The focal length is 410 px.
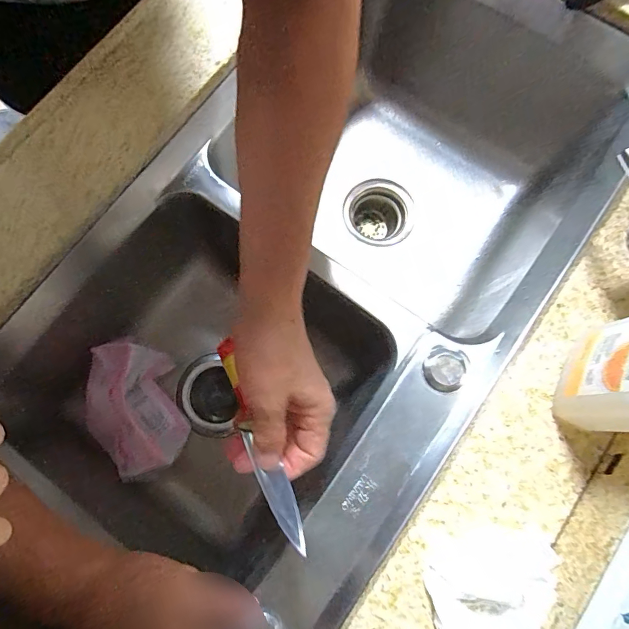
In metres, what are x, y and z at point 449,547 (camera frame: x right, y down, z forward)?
(0.099, 0.180, 0.314)

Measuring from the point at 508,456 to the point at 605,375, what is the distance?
9.1cm

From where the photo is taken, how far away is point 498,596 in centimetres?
30.4

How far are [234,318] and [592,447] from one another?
39.0 cm

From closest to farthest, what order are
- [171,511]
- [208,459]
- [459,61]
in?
1. [171,511]
2. [208,459]
3. [459,61]

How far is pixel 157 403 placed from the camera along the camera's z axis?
0.47 metres

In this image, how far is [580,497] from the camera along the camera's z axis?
336 millimetres

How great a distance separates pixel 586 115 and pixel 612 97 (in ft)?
0.09

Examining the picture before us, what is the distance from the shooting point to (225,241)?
520 millimetres

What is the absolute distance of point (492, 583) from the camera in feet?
1.00

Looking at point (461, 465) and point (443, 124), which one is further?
point (443, 124)

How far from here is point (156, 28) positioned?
0.41 meters

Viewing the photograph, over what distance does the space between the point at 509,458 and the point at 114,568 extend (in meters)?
0.31

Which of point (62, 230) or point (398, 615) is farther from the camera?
point (62, 230)

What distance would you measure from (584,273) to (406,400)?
0.19 metres

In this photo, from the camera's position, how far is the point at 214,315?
1.717 feet

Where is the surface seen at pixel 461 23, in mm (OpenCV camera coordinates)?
(168, -344, 529)

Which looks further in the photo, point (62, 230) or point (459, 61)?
point (459, 61)

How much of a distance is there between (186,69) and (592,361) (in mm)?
441

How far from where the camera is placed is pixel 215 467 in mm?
479

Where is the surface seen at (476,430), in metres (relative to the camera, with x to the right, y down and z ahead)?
(0.128, 0.097, 0.344)

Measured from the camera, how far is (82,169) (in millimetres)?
360

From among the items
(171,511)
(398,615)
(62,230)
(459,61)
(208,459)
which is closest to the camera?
(398,615)
